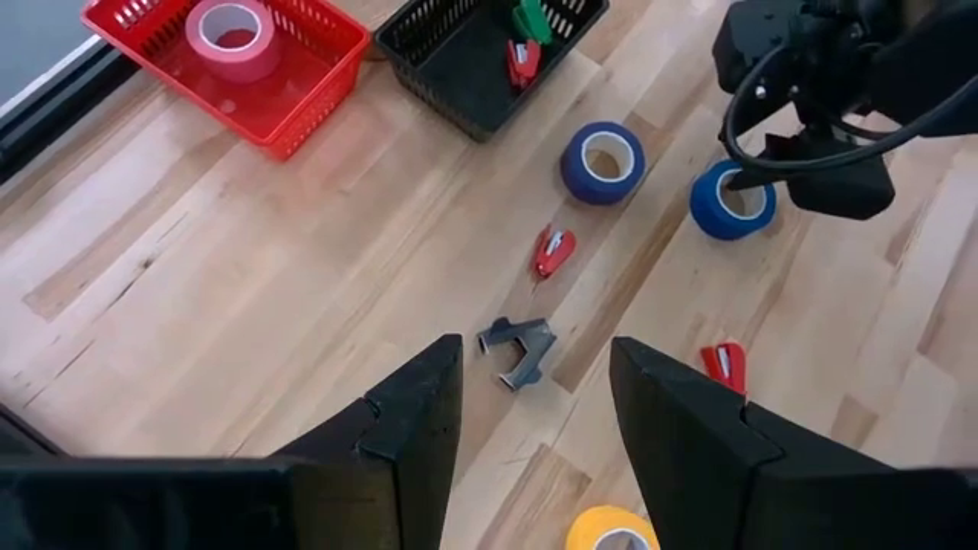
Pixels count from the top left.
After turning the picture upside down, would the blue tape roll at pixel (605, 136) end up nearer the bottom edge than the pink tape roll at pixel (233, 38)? no
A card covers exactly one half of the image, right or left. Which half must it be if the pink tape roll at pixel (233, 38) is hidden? left
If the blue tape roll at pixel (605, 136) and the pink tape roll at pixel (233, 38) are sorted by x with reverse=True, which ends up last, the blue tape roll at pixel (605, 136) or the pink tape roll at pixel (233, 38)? the pink tape roll
